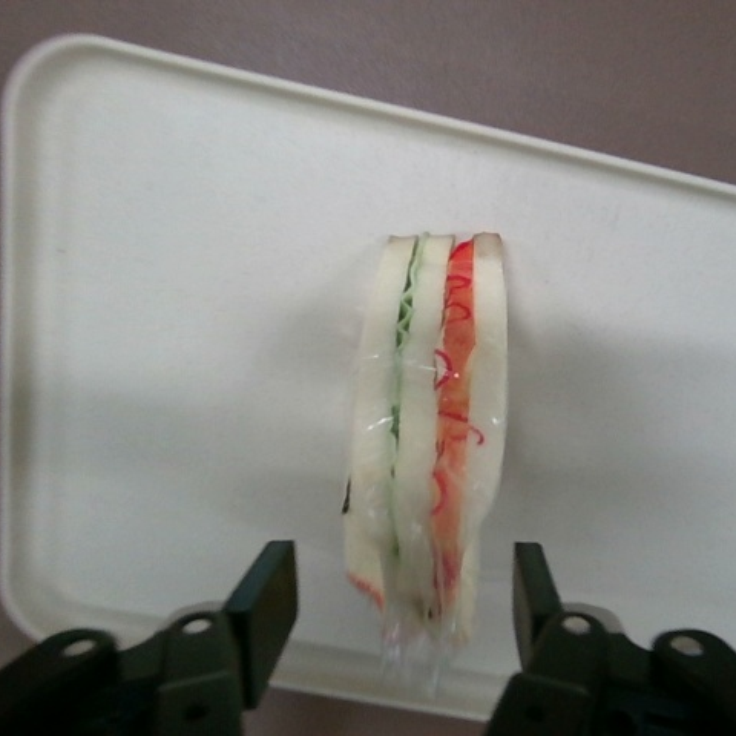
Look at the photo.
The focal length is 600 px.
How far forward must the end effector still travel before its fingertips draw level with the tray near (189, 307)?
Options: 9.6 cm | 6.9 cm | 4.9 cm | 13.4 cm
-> 9.6 cm
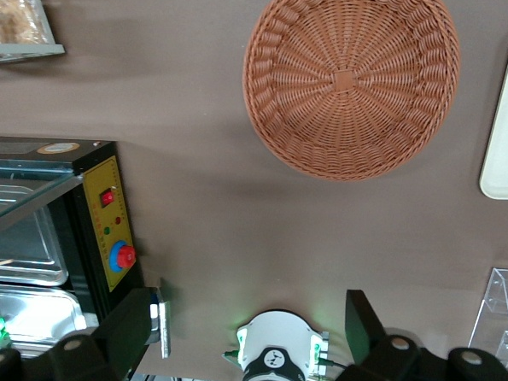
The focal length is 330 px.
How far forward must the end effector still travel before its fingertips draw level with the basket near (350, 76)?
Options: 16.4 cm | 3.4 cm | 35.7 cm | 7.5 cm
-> 35.7 cm
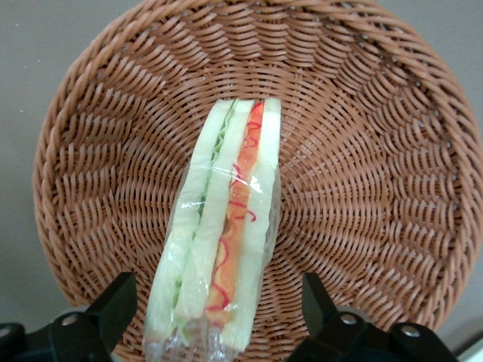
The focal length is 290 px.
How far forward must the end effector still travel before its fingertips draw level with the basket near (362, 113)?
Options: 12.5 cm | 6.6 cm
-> 6.6 cm
